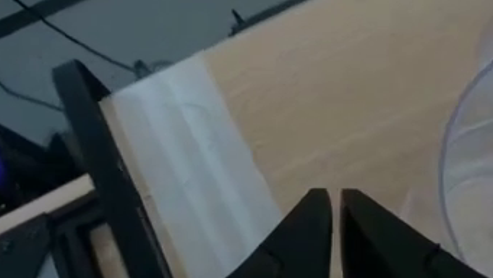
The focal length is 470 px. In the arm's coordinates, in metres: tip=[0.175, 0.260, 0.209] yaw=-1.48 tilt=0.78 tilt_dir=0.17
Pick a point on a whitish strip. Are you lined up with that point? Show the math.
Whitish strip: at (195, 152)
Going straight down, the gripper lands at: (344, 266)
Error right in the picture ≈ -0.058 m
Error up in the picture ≈ 0.045 m
Picture right, in the arm's axes = (cos(yaw), sin(yaw)) = (cos(-1.48), sin(-1.48)) = (0.091, -0.996)
Picture up, in the arm's axes = (-sin(yaw), cos(yaw)) = (0.996, 0.091)
Move = error right × picture right + error up × picture up = -0.058 × (0.091, -0.996) + 0.045 × (0.996, 0.091) = (0.040, 0.062) m
New position = tip + move = (0.175, 0.260) + (0.040, 0.062) = (0.215, 0.322) m
Distance to move = √(0.040² + 0.062²) = 0.074 m
Lined up (within 0.02 m)? 0.074 ≥ 0.02, so no
